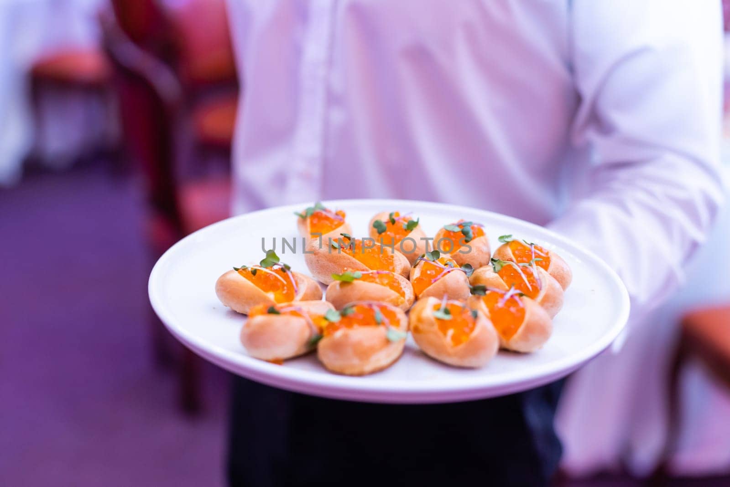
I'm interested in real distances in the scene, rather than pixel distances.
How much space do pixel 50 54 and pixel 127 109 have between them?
219 cm

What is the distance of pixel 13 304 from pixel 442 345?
7.39 feet

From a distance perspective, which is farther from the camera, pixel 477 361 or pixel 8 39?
pixel 8 39

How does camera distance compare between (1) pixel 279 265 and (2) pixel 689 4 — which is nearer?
(1) pixel 279 265

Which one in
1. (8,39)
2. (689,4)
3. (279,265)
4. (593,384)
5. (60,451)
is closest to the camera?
(279,265)

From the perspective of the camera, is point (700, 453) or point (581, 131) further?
point (700, 453)

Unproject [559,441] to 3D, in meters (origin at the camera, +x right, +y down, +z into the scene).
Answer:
(0.26, 0.26, 0.81)

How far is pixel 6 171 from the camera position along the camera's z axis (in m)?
3.35

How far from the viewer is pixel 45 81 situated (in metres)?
3.45

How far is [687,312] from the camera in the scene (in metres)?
1.37

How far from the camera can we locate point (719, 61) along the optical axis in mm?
826

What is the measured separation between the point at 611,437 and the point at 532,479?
83 centimetres

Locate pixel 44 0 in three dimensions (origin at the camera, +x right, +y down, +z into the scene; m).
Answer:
(-1.77, -1.34, 3.38)

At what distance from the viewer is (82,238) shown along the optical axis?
9.36ft

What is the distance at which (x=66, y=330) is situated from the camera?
2178 millimetres

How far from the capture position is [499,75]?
892 millimetres

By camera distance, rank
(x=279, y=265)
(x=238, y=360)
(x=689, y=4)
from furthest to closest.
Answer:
(x=689, y=4)
(x=279, y=265)
(x=238, y=360)

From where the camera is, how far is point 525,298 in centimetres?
60

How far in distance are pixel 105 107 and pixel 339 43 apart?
10.8ft

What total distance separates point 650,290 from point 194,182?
4.94 feet

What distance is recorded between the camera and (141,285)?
2459 mm

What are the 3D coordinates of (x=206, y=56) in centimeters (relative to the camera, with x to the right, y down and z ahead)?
(-76, -89, 292)

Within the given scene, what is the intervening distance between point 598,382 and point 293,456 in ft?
2.86
